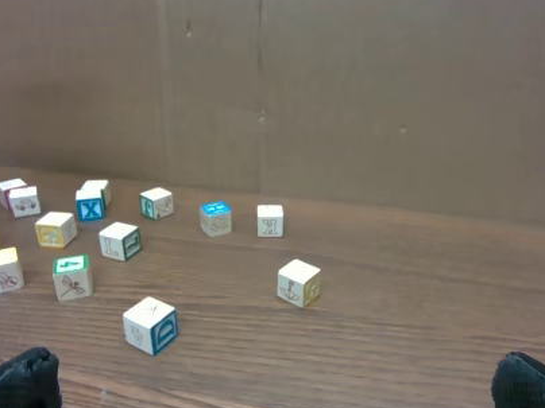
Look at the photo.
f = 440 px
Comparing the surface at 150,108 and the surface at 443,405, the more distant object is the surface at 150,108.
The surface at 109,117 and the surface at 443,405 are 591 mm apart.
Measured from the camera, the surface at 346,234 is 541 mm away.
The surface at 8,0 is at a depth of 646 mm.
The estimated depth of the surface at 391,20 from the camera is 529 mm.
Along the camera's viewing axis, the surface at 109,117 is 675 mm out.
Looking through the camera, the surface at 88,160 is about 717 mm away.
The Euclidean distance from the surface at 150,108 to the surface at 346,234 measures 342 mm.
